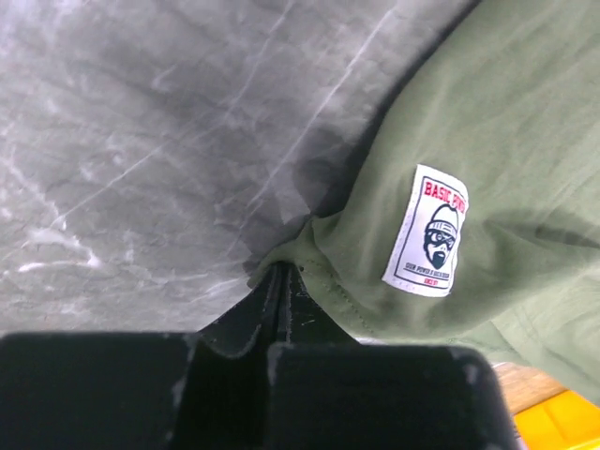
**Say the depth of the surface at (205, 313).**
16.3 cm

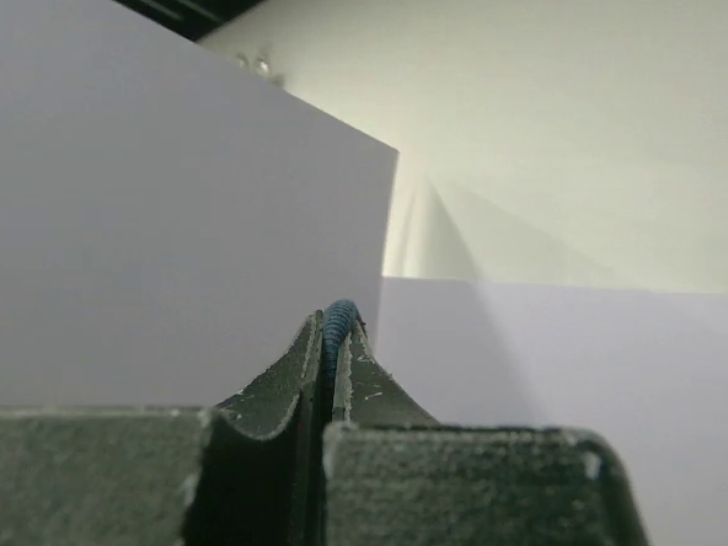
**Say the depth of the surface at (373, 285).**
100.8 cm

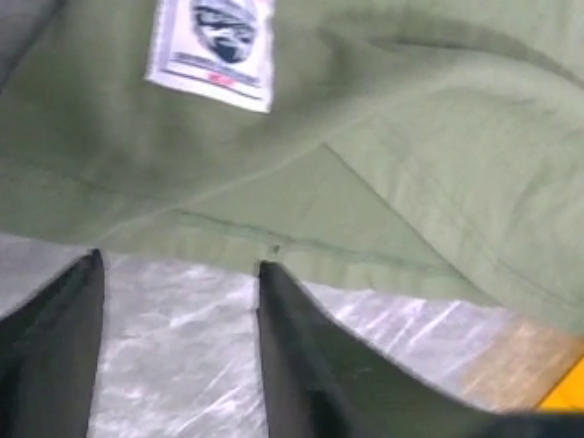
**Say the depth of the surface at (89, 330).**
12.5 cm

